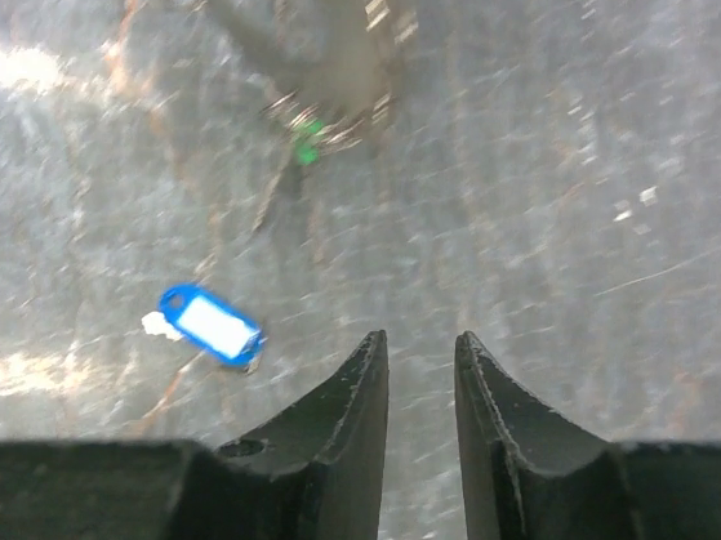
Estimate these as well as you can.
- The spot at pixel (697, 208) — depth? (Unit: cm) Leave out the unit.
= 35.2
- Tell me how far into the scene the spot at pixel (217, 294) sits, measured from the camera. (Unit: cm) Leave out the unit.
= 26.7
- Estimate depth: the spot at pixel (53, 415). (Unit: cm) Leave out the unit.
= 24.9
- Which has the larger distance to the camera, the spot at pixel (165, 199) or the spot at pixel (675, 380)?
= spot at pixel (675, 380)
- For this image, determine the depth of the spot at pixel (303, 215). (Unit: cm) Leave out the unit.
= 27.8
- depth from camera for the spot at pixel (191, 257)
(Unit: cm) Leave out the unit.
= 26.4
